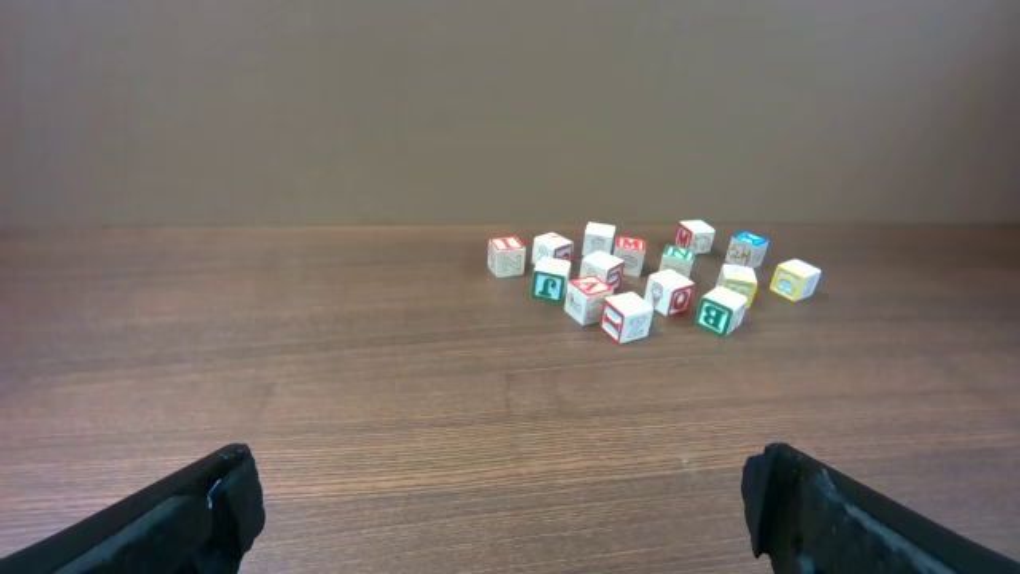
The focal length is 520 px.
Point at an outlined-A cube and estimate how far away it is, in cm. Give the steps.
Pixel: (625, 310)
Endpoints: (623, 342), (630, 292)
Size in the image = √((630 - 623)² + (342 - 292)²) = 50 px
Physical size ≈ 4.4 cm
Distance from the camera = focal length × physical size / size in the image = 520 × 4.4 / 50 = 45.8 cm
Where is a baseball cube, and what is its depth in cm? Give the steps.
Pixel: (794, 279)
Endpoints: (776, 270), (814, 289)
Size in the image = √((814 - 776)² + (289 - 270)²) = 42 px
Physical size ≈ 4.1 cm
Distance from the camera = focal length × physical size / size in the image = 520 × 4.1 / 42 = 50.8 cm
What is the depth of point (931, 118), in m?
0.657
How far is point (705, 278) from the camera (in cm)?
54.8
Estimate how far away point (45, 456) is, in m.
0.300
